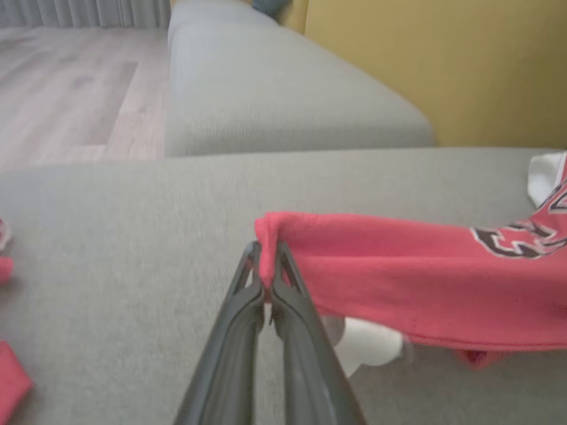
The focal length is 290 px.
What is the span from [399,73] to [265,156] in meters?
0.62

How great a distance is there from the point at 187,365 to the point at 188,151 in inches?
16.78

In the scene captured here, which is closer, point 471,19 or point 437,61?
point 471,19

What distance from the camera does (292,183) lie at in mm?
313

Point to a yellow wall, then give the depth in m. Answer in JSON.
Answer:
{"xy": [448, 65], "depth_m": 0.654}

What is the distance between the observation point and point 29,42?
7.062 feet

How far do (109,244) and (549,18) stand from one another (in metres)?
0.73

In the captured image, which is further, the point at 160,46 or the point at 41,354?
the point at 160,46

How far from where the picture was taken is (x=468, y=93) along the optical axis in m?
0.62

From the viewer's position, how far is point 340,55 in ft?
3.55

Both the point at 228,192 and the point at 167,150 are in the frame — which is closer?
the point at 228,192

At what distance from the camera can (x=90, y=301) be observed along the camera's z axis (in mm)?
180

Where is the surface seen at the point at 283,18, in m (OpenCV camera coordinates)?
(0.001, -1.061, 1.603)

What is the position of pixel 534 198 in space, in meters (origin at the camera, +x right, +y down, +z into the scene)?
(0.281, -0.015, 0.331)

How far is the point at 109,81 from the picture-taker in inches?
63.13

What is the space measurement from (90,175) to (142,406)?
255mm

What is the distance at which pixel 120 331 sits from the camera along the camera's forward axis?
0.548 ft

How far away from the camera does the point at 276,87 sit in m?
0.61

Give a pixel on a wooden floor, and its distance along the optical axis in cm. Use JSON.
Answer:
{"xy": [6, 88], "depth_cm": 138.9}
